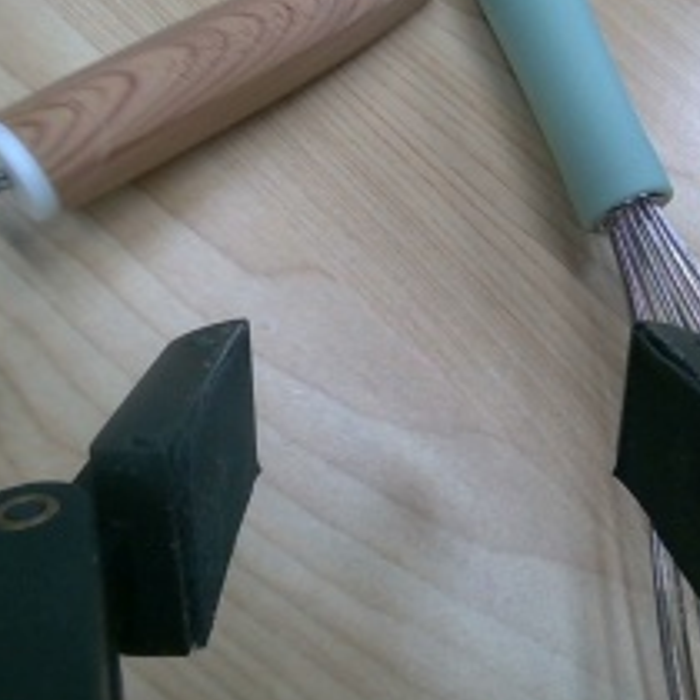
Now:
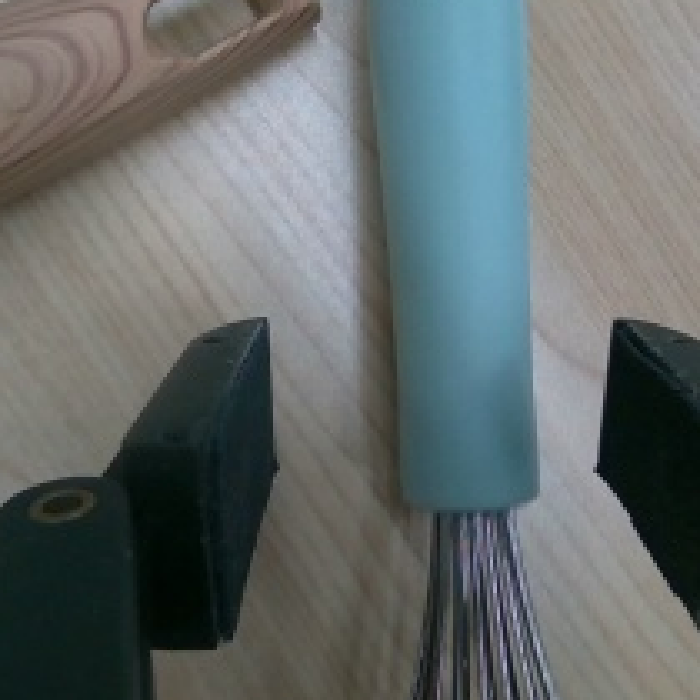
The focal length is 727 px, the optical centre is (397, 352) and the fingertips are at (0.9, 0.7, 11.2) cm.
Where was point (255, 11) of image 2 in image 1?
out of view
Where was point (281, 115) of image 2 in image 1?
[430, 44]
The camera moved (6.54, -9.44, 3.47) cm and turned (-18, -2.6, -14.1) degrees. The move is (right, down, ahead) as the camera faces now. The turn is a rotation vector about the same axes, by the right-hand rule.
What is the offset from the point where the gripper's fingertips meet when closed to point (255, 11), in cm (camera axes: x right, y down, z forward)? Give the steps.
In image 1: out of view, so can't triangulate
Depth by eye ≈ 12.5 cm
Right of the camera = (x - centre x) × depth / focal length = (255 - 397) × 12.5 / 727 = -2.4 cm
Down from the camera = (y - centre y) × depth / focal length = (11 - 352) × 12.5 / 727 = -5.9 cm
From the fingertips = (right, down, depth) - fingertips = (-2.4, -5.9, 12.5) - (0.9, 0.7, 11.2) = (-3.3, -6.6, 1.3) cm
Between the fingers? no
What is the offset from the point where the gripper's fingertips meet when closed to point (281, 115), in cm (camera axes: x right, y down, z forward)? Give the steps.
In image 1: (430, 44)
Lens distortion: small
Without the rotation = (430, 44) rotated by (18, 2.6, 14.1) degrees = (597, -252)
Disparity in y = -252 - 115 = -367 px
Pixels from centre = -252 - 352 = -604 px
Depth = (focal length × move down - pixels from centre × move ahead) / disparity = (727 × (-9.44) - (-604) × 3.47) / (-367) = (-6862.88 - (-2095.88)) / (-367) = -4767 / (-367) = 13.0 cm
Right of the camera = (x - centre x) × depth / focal length = (281 - 397) × 13.0 / 727 = -2.1 cm
Down from the camera = (y - centre y) × depth / focal length = (115 - 352) × 13.0 / 727 = -4.2 cm
From the fingertips = (right, down, depth) - fingertips = (-2.1, -4.2, 13.0) - (0.9, 0.7, 11.2) = (-3.0, -4.9, 1.8) cm
Between the fingers? no
